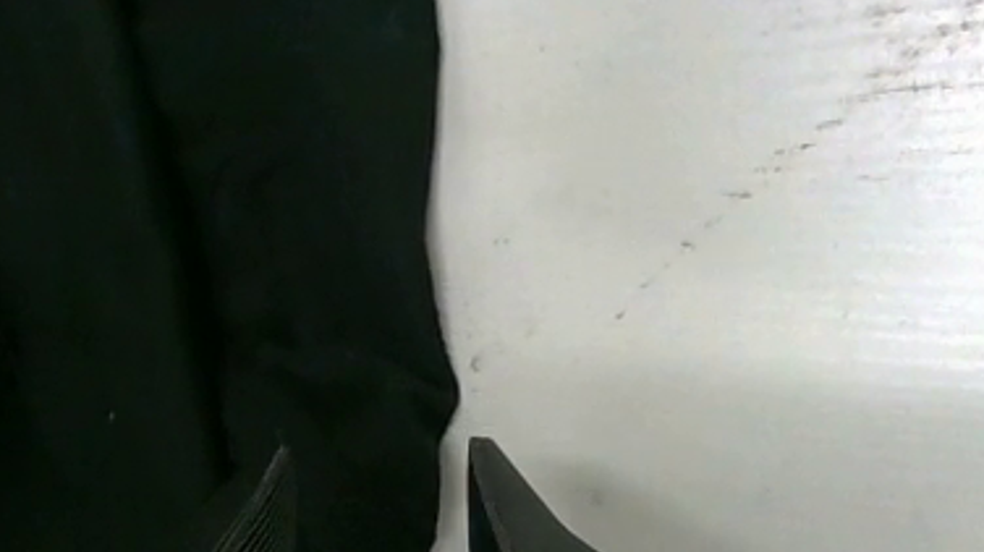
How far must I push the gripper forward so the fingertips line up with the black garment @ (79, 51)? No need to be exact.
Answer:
About 0.11 m along the axis.
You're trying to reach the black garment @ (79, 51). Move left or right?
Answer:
Pretty sure it's left.
